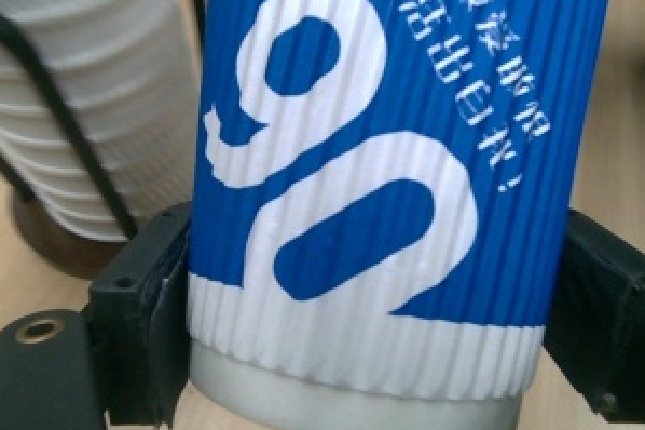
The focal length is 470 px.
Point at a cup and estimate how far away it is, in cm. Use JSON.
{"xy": [402, 55], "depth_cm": 5.7}
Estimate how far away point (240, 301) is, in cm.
6.6
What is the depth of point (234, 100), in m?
0.064
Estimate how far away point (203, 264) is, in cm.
7.1
